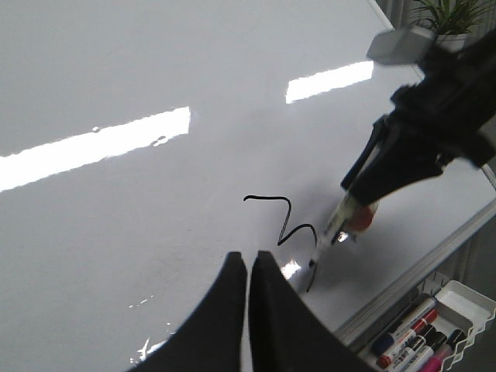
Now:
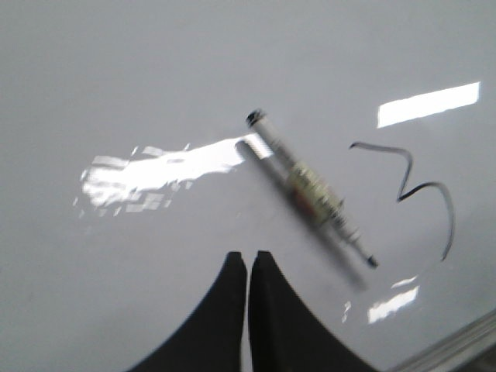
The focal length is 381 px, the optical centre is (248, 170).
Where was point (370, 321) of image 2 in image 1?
hidden
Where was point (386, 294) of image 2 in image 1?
hidden
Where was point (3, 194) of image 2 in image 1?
out of view
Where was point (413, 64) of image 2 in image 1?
[295, 116]
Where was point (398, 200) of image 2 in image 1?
[280, 243]
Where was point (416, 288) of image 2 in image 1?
hidden
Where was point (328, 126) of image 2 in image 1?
[225, 184]
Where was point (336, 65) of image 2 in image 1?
[232, 124]
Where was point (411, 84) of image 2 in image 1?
[293, 135]
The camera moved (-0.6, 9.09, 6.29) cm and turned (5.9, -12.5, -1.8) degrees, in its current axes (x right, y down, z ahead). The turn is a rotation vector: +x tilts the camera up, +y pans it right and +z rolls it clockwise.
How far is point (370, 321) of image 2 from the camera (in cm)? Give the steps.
In image 1: hidden, so can't triangulate
Depth ~ 24.4 cm
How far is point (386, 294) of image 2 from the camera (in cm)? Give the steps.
In image 1: hidden, so can't triangulate
Depth ~ 25.5 cm
